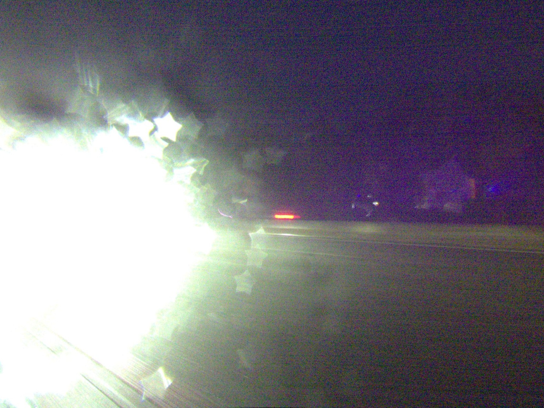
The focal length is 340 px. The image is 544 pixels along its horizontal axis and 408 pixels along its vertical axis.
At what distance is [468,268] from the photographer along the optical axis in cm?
788

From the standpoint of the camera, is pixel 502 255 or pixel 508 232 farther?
pixel 508 232

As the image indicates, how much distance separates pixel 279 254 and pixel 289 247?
1.87 m

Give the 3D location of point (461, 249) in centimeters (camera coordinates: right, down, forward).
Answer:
(643, 149, 1154)

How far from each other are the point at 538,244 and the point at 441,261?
4.51 meters

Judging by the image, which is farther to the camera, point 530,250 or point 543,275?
point 530,250

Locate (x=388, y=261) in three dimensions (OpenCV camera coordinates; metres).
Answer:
(3.08, 1.47, 8.99)

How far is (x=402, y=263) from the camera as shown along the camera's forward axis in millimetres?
8867

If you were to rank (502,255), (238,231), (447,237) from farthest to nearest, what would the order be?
(238,231), (447,237), (502,255)

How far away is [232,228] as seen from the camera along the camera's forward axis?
20380 mm

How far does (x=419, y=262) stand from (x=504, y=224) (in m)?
7.92

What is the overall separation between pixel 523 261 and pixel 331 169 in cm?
5655

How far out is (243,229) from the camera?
19.9 m

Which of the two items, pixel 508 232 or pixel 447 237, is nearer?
pixel 508 232

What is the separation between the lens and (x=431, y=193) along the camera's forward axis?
4695cm

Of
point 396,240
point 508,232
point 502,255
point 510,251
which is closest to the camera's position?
point 502,255

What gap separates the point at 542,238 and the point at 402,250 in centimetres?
445

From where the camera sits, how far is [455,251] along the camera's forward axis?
416 inches

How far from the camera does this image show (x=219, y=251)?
11.8 meters

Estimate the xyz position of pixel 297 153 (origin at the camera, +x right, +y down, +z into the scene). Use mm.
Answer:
(176, -330, 2296)

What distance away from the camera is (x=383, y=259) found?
31.1ft

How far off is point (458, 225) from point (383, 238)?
2.86m

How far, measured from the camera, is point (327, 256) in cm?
1000
